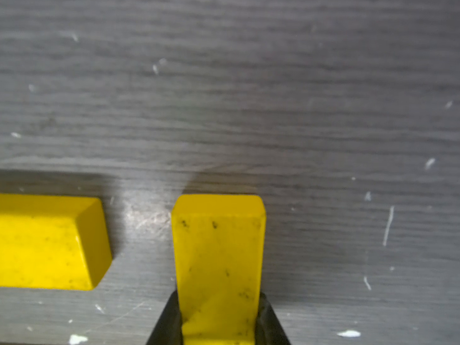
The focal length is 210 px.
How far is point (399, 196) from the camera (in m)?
0.07
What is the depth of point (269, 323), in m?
0.07
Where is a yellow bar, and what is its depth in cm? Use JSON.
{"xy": [217, 224], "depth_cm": 6.7}
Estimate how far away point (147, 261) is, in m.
0.09
